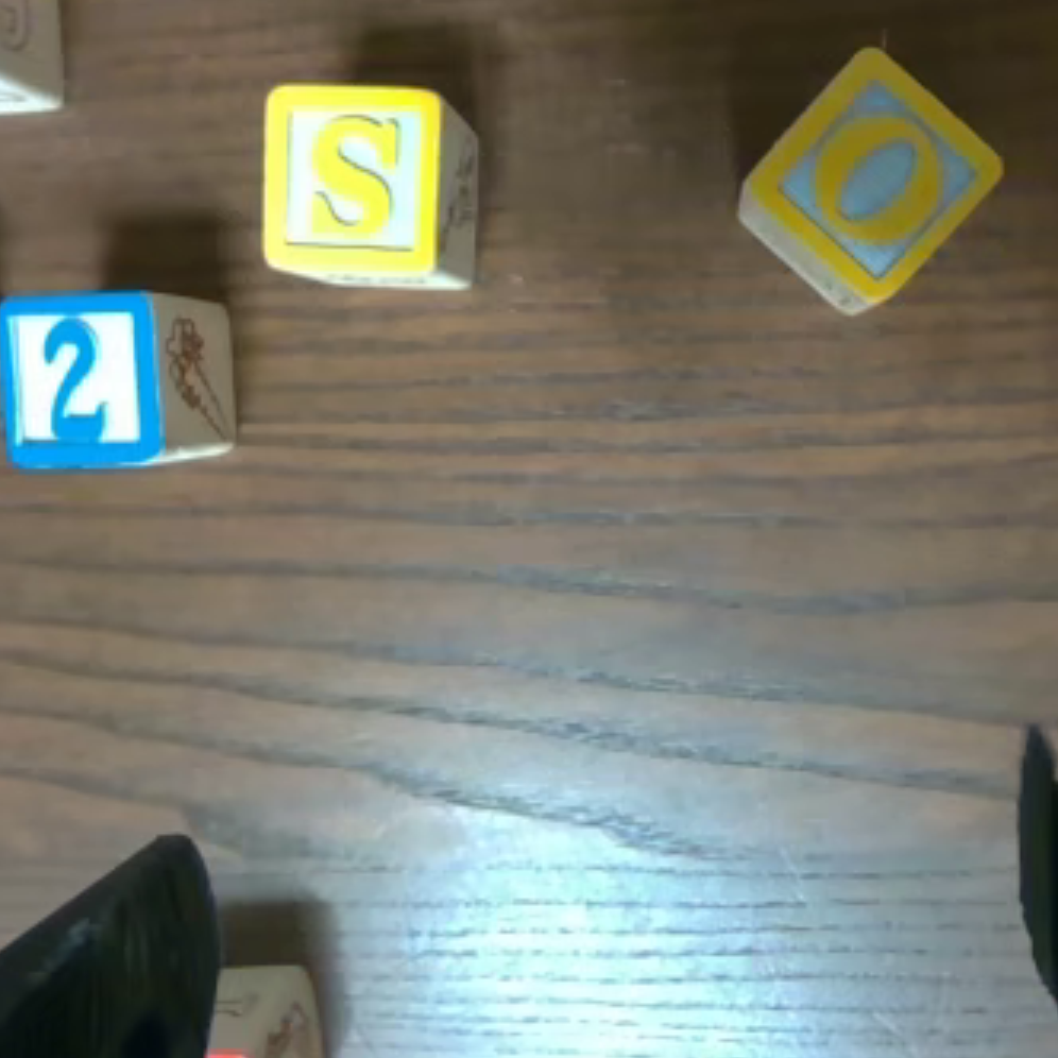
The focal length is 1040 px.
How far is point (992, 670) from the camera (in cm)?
19.9
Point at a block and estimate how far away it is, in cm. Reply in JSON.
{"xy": [368, 144], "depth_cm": 17.0}
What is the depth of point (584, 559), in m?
0.21
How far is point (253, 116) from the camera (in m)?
0.20
